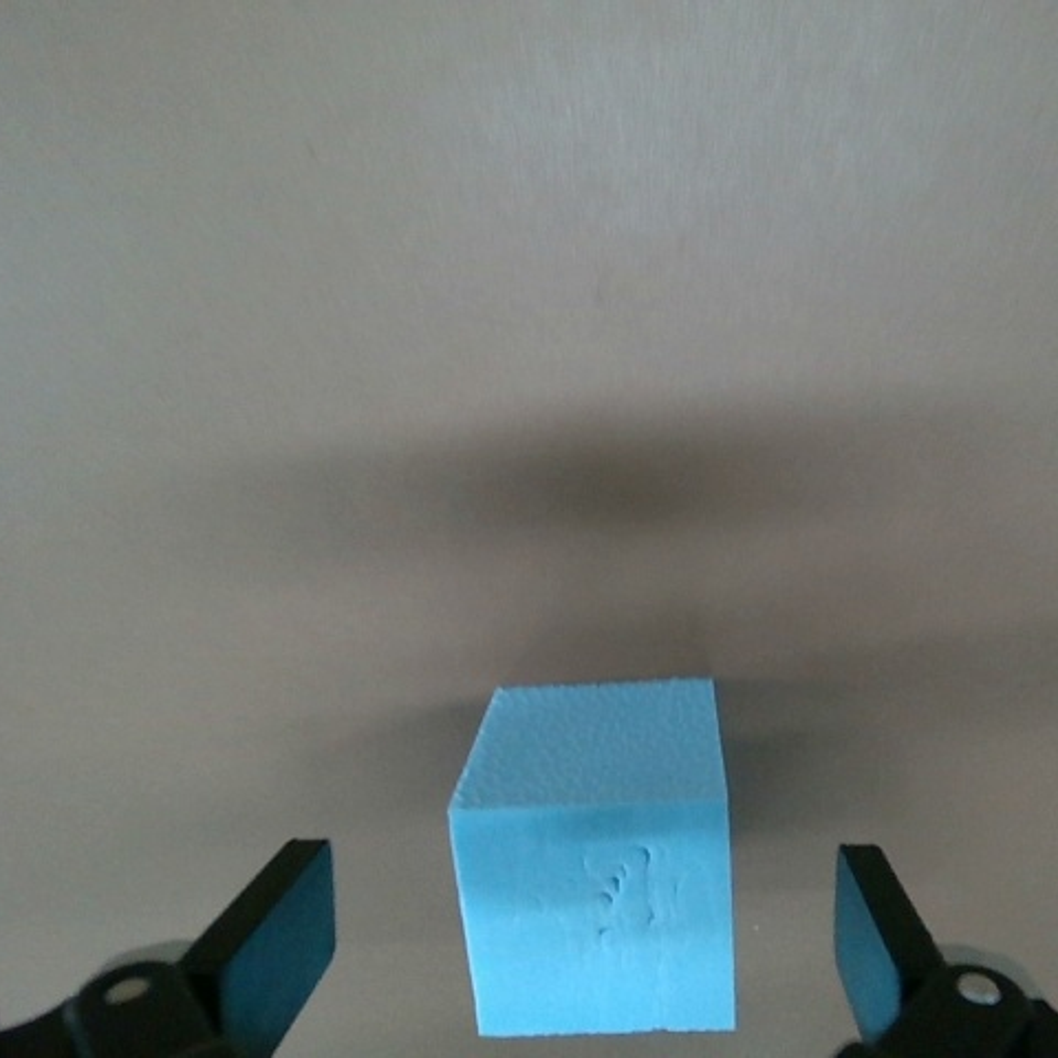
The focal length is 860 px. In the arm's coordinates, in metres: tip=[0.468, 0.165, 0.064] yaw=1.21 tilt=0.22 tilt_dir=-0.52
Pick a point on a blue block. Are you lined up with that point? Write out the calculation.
Blue block: at (587, 810)
Going straight down, the gripper lands at: (588, 861)
Gap right in the image ≈ 0.001 m
Gap up in the image ≈ 0.013 m
Image right, in the arm's axes = (cos(yaw), sin(yaw)) = (cos(1.21), sin(1.21)) = (0.353, 0.936)
Image up, in the arm's axes = (-sin(yaw), cos(yaw)) = (-0.936, 0.353)
Move = gap right × image right + gap up × image up = 0.001 × (0.353, 0.936) + 0.013 × (-0.936, 0.353) = (-0.012, 0.006) m
Target = tip + move = (0.468, 0.165) + (-0.012, 0.006) = (0.456, 0.171) m
Distance to move = √((-0.012)² + 0.006²) = 0.013 m
Lined up (within 0.02 m)? 0.013 < 0.02, so yes
